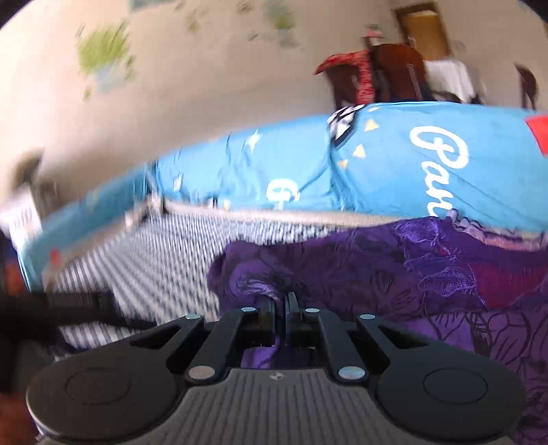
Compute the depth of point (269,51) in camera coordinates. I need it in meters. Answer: 1.397 meters
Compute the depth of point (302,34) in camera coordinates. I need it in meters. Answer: 1.493 meters
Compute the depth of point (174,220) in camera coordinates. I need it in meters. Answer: 0.604 meters
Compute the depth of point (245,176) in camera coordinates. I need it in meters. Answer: 0.506 meters
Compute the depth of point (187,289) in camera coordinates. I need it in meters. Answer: 0.342 meters
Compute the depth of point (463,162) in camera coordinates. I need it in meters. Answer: 0.254 meters
